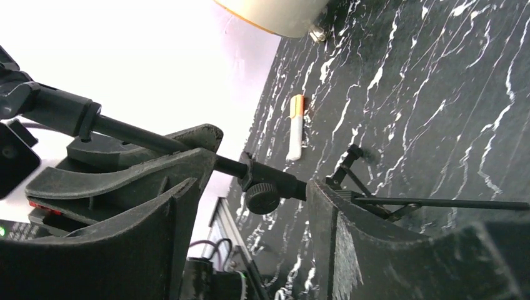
- If a portrait-mode effect kept the foreground crisp and blurred the background, which of the round clamp knob near (262, 197) or the orange-tipped marker near (297, 100) would end up sharper?
- the round clamp knob
- If a sonar at the camera pinged, whose echo would come back first, the orange-tipped marker near (297, 100) or the round clamp knob near (262, 197)?
- the round clamp knob
